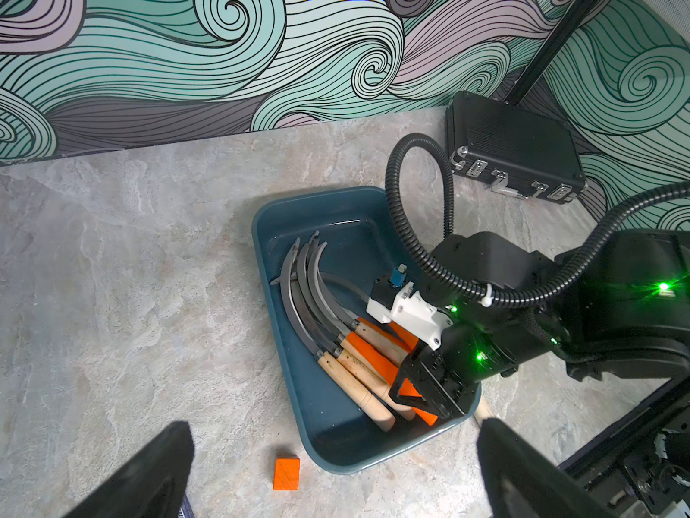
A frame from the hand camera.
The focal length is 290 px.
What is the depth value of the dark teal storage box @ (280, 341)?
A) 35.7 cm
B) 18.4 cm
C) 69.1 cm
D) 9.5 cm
A) 35.7 cm
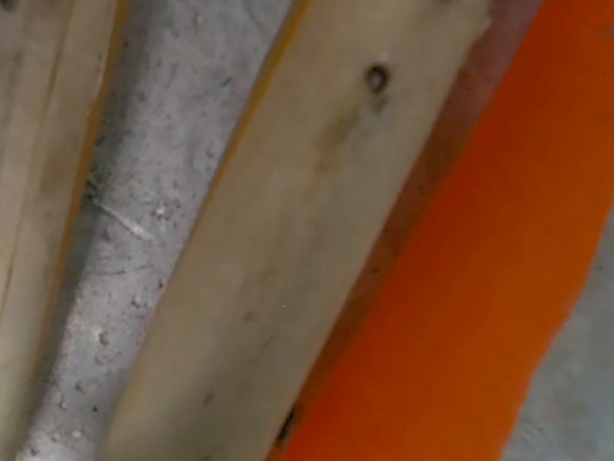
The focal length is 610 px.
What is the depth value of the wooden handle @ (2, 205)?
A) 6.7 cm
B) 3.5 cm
A) 6.7 cm
